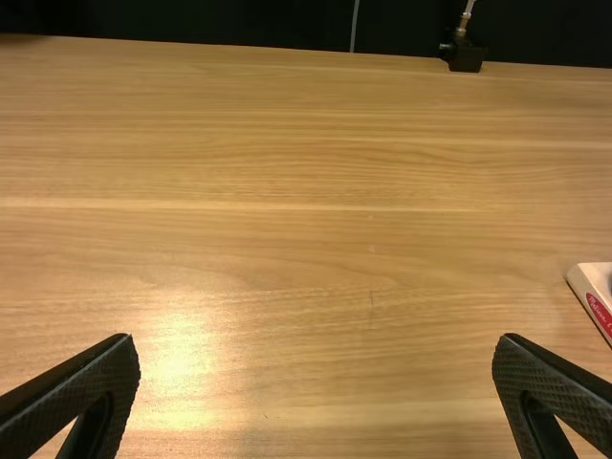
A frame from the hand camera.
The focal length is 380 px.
**Question:** Say which is more distant from the camera: the spot at pixel [161, 24] or the spot at pixel [482, 346].
**Answer:** the spot at pixel [161, 24]

**Question:** Say which is more distant from the camera: the spot at pixel [1, 119] or the spot at pixel [460, 108].
**Answer:** the spot at pixel [460, 108]

**Question:** Say which is more distant from the camera: the spot at pixel [435, 221] or the spot at pixel [127, 312].
**Answer:** the spot at pixel [435, 221]

**Question:** what depth is the spot at pixel [413, 285] at
Roughly is fine. Say it as you would aloud.
**Answer:** twenty-six centimetres

**Question:** I need the actual distance from the spot at pixel [435, 221] to the spot at pixel [1, 119], not the on-screen one. Roughly is fine. Say it as you would aloud.
**Answer:** forty-three centimetres

